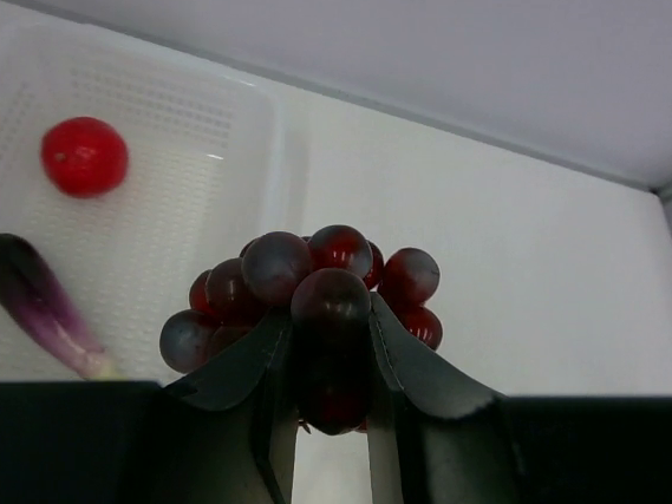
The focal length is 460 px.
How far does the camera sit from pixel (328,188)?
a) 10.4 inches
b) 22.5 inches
b

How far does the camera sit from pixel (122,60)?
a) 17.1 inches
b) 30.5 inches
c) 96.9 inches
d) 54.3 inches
a

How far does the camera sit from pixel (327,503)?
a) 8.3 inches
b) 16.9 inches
b

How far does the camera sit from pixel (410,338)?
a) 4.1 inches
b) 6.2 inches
a

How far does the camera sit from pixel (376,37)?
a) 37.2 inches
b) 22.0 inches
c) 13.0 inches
b

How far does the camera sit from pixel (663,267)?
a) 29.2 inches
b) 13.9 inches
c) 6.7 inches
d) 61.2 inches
a

